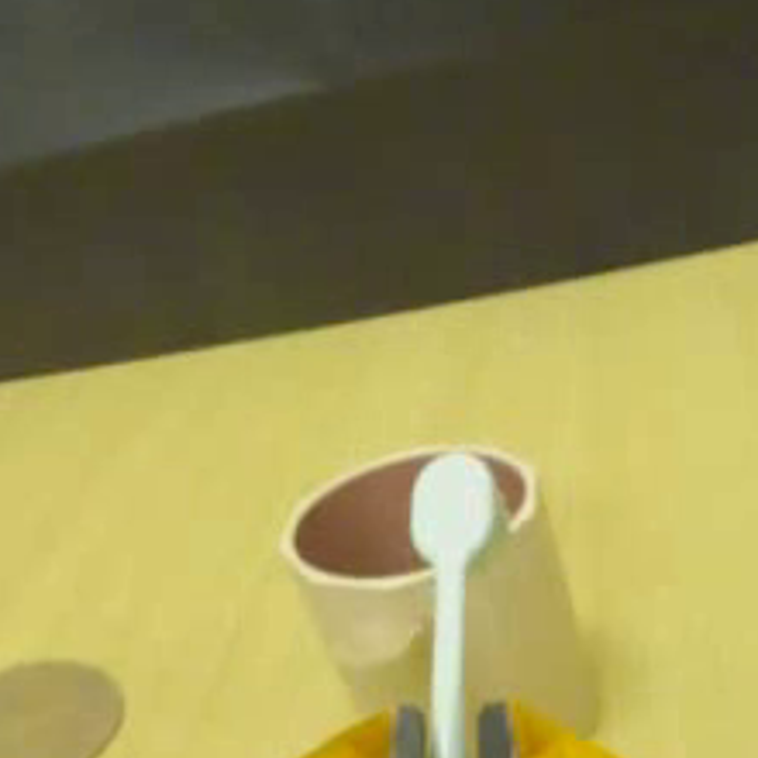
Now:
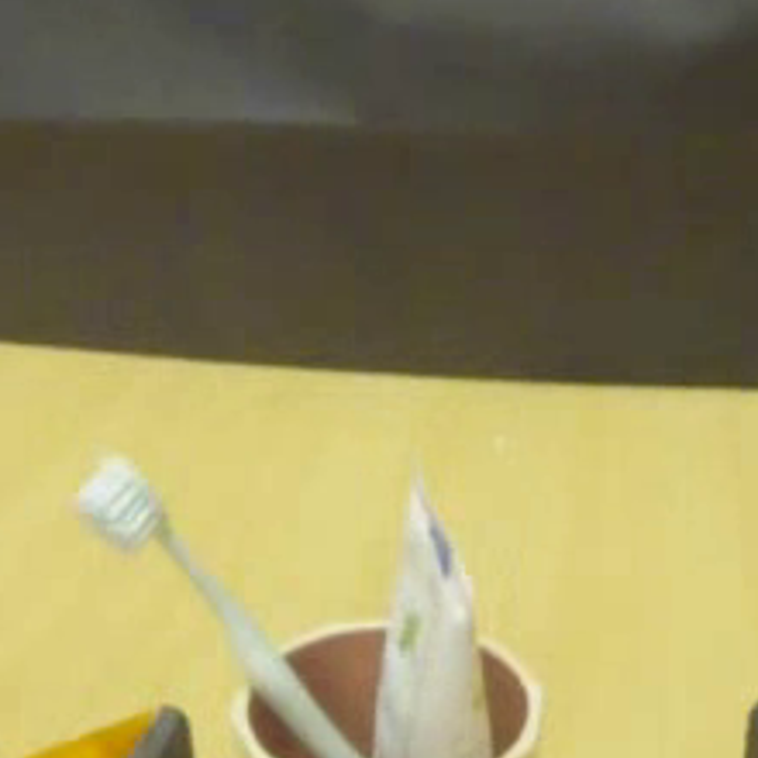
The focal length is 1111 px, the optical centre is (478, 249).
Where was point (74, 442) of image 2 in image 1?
[140, 437]
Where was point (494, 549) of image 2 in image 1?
[526, 434]
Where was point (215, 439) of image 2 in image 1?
[272, 395]
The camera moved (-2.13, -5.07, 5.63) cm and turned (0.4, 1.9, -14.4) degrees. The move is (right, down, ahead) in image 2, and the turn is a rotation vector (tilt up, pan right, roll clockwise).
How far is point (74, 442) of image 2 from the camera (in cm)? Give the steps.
Same point in image 1: (140, 437)
Lens distortion: too large to triangulate
Depth ≈ 57.1 cm
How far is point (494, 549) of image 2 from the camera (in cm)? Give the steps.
Same point in image 1: (526, 434)
Lens distortion: too large to triangulate
Depth ≈ 47.4 cm
